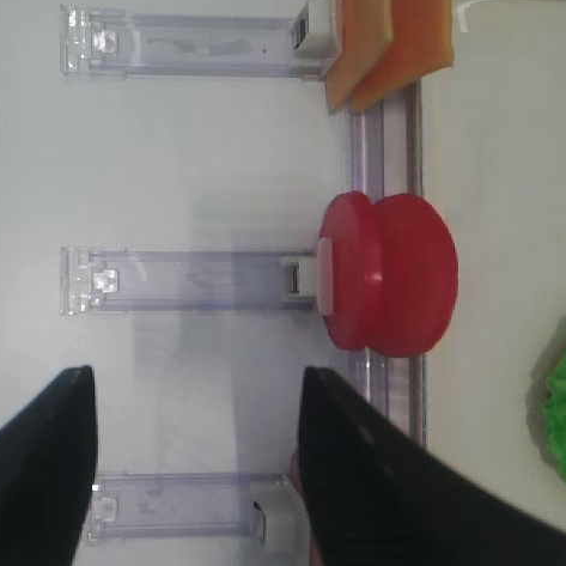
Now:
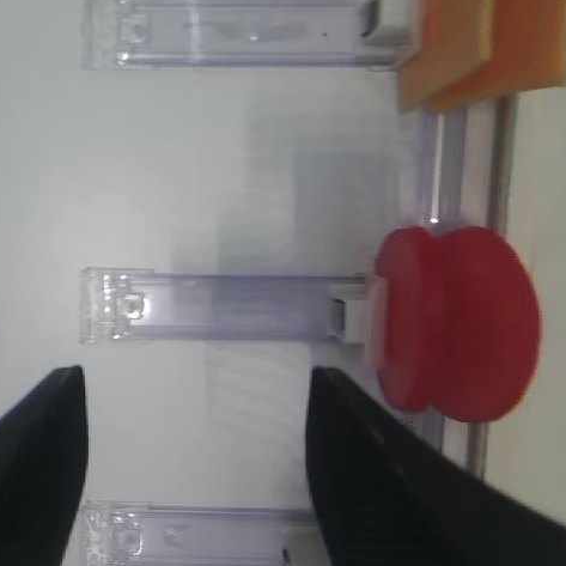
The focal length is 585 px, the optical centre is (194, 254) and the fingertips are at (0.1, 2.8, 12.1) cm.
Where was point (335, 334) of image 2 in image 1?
[290, 299]
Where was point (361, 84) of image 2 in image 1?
[296, 93]
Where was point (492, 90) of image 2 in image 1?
[400, 79]
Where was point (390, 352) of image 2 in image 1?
[338, 301]
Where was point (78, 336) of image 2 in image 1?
[58, 309]
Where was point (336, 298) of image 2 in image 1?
[289, 264]
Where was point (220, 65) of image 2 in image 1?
[179, 74]
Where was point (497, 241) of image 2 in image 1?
[421, 202]
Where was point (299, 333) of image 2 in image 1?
[258, 302]
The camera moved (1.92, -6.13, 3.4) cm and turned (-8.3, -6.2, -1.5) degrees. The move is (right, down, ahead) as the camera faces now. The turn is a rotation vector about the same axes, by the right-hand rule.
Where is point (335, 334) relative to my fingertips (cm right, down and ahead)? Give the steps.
Match in image 1: (290, 299)
Lens distortion: small
Without the rotation = (290, 299) rotated by (8.3, 6.2, 1.5) degrees = (356, 217)
Parallax in y = 217 - 334 = -117 px
Pixels from centre = 217 - 254 = -37 px
Depth = (focal length * move down - pixels from centre * move ahead) / parallax = (585 * (-6.13) - (-37) * 3.4) / (-117) = (-3586.05 - (-125.8)) / (-117) = -3460.25 / (-117) = 29.6 cm
Right of the camera = (x - centre x) * depth / focal length = (335 - 194) * 29.6 / 585 = 7.1 cm
Down from the camera = (y - centre y) * depth / focal length = (334 - 254) * 29.6 / 585 = 4.0 cm
From the fingertips = (right, down, depth) - fingertips = (7.1, 4.0, 29.6) - (0.1, 2.8, 12.1) = (7.0, 1.2, 17.5) cm
Between the fingers? no
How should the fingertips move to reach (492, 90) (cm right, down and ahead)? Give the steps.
Match in image 1: (400, 79)
Lens distortion: small
Without the rotation = (400, 79) rotated by (8.3, 6.2, 1.5) degrees = (495, -22)
Parallax in y = -22 - 90 = -112 px
Pixels from centre = -22 - 254 = -276 px
Depth = (focal length * move down - pixels from centre * move ahead) / parallax = (585 * (-6.13) - (-276) * 3.4) / (-112) = (-3586.05 - (-938.4)) / (-112) = -2647.65 / (-112) = 23.6 cm
Right of the camera: about 11.8 cm
Down from the camera: about -6.6 cm
From the fingertips = (right, down, depth) - fingertips = (11.8, -6.6, 23.6) - (0.1, 2.8, 12.1) = (11.7, -9.4, 11.5) cm
Between the fingers? no
